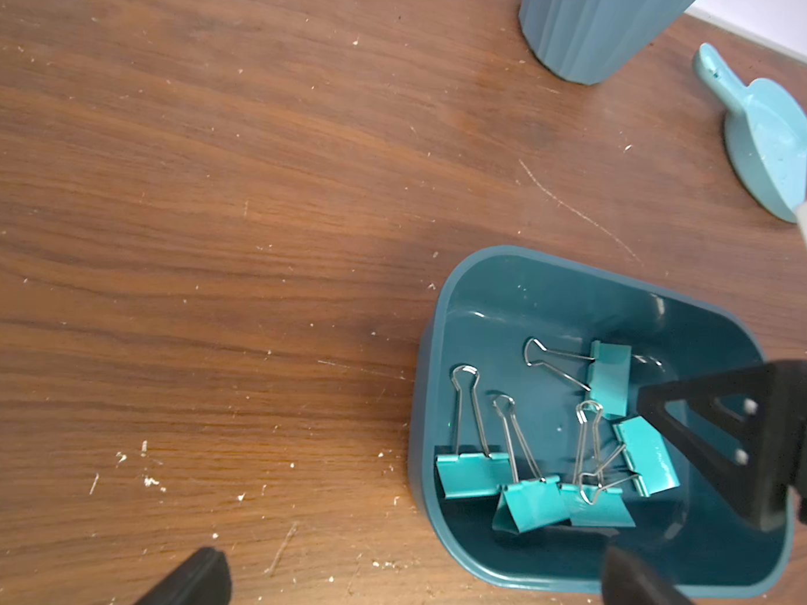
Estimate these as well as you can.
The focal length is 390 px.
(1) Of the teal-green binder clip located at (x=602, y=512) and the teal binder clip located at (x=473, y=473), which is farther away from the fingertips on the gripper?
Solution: teal-green binder clip
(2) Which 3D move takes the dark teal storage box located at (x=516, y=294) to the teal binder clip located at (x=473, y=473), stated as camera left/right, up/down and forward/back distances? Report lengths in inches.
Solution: left by 1.3 / down by 4.2 / back by 0.8
